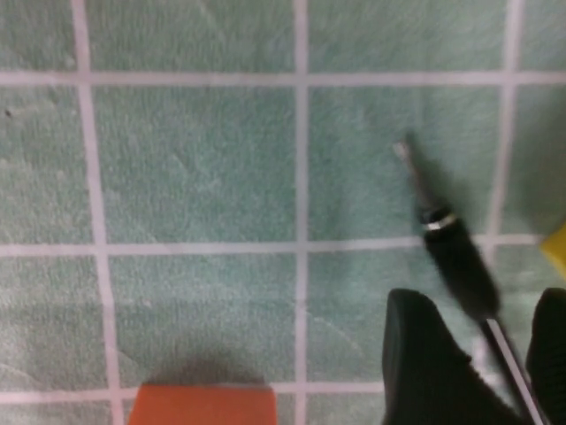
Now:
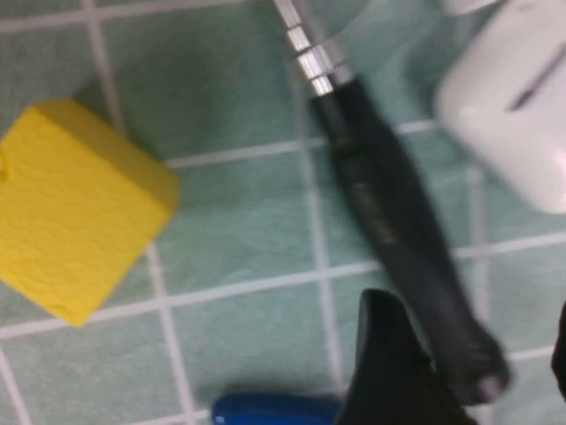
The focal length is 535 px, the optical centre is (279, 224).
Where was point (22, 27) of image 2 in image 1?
out of view
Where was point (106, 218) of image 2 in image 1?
out of view
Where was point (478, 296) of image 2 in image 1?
out of view
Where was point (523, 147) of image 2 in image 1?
out of view
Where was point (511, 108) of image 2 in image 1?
out of view
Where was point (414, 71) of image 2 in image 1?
out of view
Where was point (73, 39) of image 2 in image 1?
out of view
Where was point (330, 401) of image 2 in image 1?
out of view
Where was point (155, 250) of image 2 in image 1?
out of view
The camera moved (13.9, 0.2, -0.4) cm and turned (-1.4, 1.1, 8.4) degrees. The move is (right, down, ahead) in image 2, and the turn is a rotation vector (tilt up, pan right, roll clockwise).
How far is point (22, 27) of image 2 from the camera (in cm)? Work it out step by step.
Same point in image 1: out of view, so can't triangulate
Estimated depth ≈ 13.2 cm
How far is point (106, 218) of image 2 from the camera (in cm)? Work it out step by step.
Same point in image 1: out of view, so can't triangulate
Estimated depth ≈ 10.9 cm
